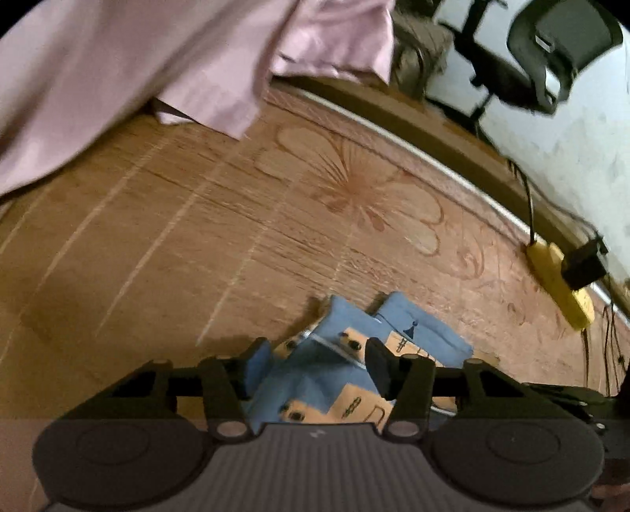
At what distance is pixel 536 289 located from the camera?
0.293 metres

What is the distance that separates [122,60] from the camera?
0.119 meters

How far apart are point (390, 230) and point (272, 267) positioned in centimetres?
11.1

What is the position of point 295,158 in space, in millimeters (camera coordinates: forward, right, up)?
(248, -21, 101)

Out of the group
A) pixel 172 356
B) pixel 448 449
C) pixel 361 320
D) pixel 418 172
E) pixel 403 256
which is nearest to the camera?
pixel 448 449

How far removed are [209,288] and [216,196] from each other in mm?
73

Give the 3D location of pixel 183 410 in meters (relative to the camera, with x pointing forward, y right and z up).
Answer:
(0.133, -0.072, -0.074)

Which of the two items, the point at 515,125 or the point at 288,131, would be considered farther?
the point at 515,125

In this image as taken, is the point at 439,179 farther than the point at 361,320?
Yes

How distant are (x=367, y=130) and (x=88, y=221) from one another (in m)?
0.295

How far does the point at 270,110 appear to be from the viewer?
0.270m

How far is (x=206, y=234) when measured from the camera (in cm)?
18.6

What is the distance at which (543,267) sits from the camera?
0.296 metres

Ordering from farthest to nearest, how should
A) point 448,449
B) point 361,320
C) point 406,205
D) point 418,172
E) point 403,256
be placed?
point 418,172
point 406,205
point 403,256
point 361,320
point 448,449

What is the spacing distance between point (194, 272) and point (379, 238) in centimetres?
14.4

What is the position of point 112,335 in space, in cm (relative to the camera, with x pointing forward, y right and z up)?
(13.6, -12.0, -3.7)

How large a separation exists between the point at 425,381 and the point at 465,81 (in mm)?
1672

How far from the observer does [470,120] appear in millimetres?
910

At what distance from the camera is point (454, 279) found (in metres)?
0.245

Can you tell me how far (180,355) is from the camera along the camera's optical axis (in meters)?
0.147

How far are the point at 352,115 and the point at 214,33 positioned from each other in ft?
0.666

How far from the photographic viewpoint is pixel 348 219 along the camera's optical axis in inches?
9.22

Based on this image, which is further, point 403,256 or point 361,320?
point 403,256
